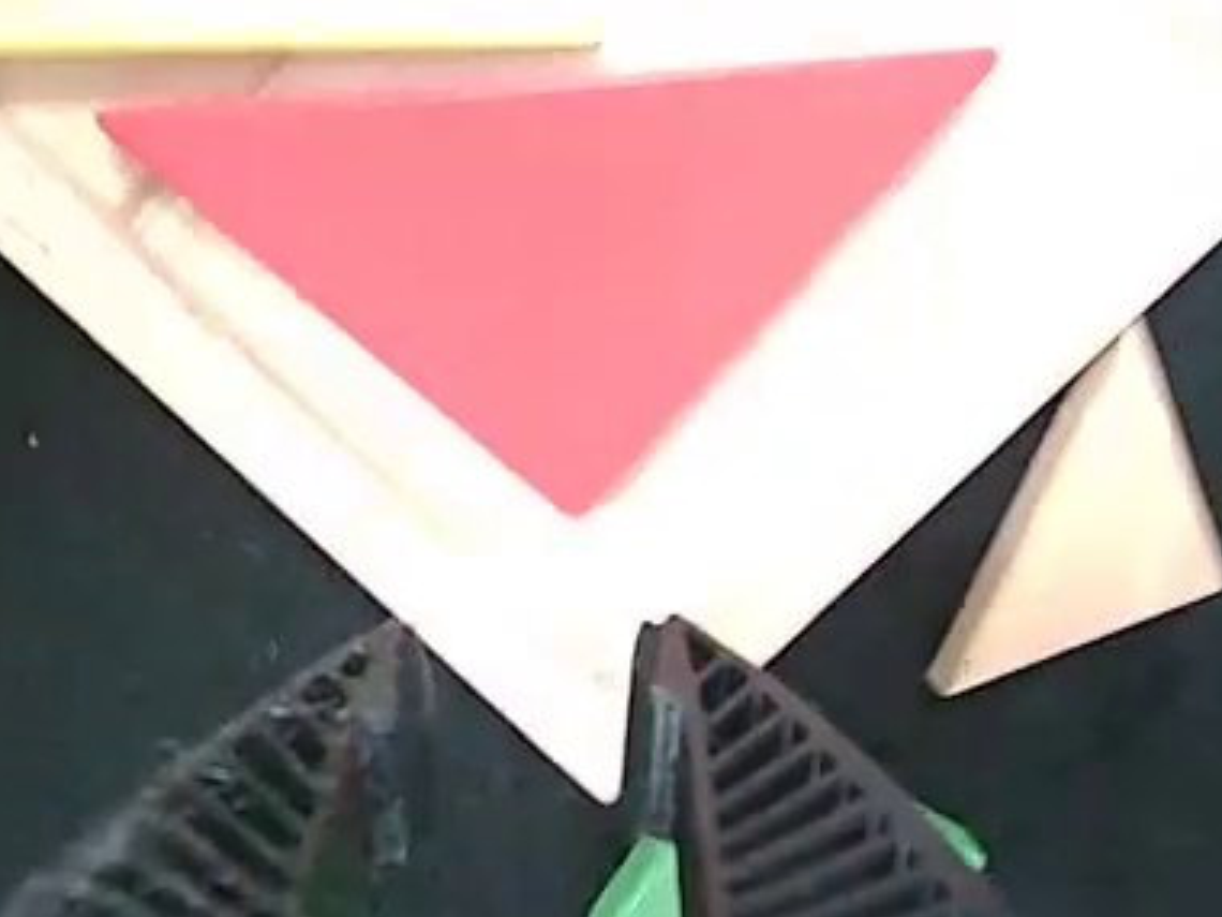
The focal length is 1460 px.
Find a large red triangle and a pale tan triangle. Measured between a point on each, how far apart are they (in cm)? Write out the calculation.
Large red triangle: at (554, 249), depth ≈ 16.4 cm
Pale tan triangle: at (1101, 538), depth ≈ 17.7 cm
Offset across the image ≈ 7.4 cm
Depth offset = 17.7 − 16.4 = 1.3 cm
Distance = √(offset across the image² + depth offset²) = √(7.4² + 1.3²) = 7.5 cm
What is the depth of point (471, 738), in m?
0.183
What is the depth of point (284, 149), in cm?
16.0
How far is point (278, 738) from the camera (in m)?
0.111
